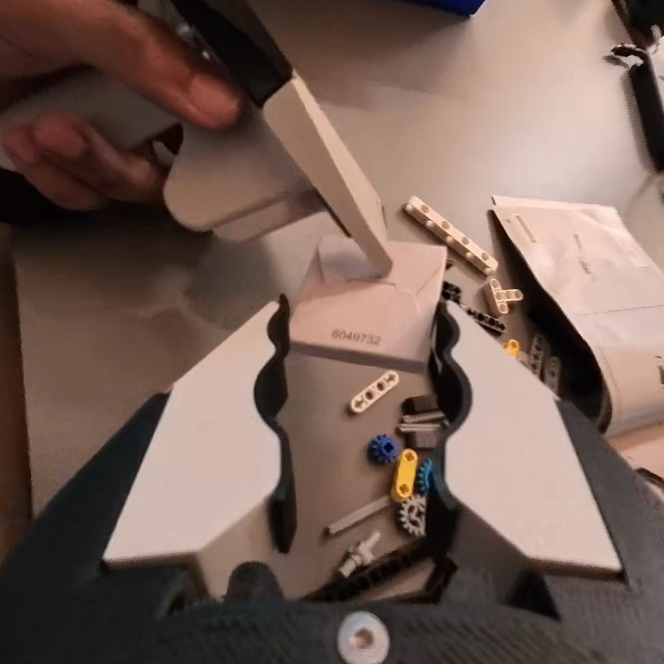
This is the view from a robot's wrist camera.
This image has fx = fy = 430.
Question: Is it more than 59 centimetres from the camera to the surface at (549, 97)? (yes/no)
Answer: no

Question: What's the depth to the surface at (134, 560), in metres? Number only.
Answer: 0.064

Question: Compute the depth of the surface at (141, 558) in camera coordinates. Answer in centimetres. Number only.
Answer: 6.4

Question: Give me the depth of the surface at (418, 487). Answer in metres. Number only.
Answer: 0.205

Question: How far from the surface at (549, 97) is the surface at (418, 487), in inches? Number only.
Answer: 14.2

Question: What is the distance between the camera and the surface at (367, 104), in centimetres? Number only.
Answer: 29.1

